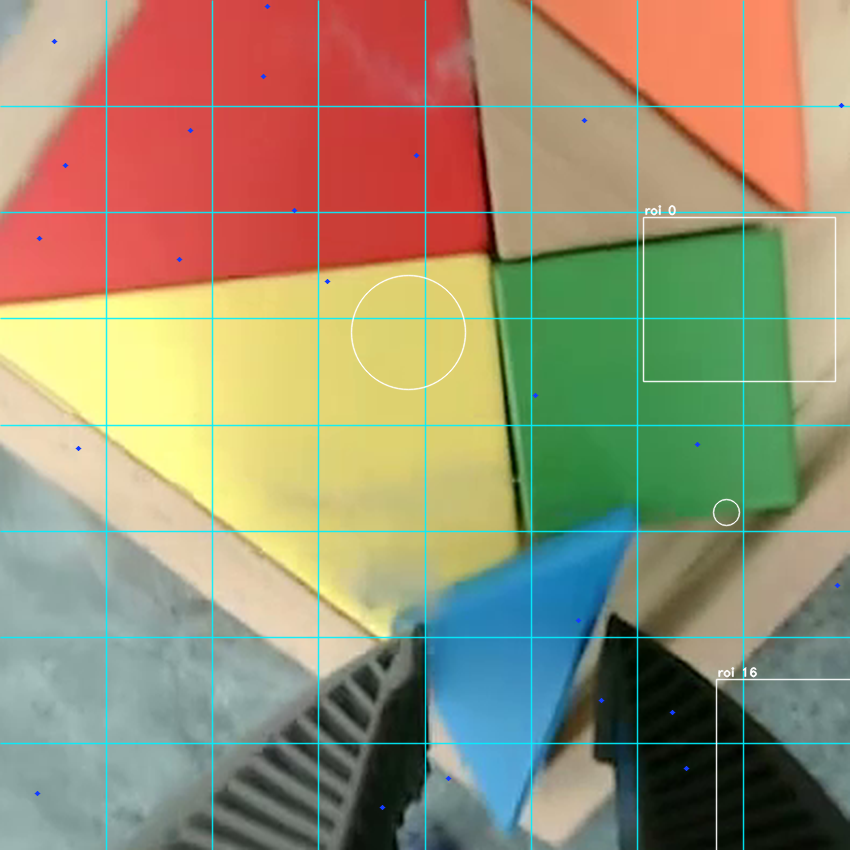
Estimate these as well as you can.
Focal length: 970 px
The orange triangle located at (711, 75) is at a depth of 11cm.
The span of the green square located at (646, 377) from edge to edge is 4cm.
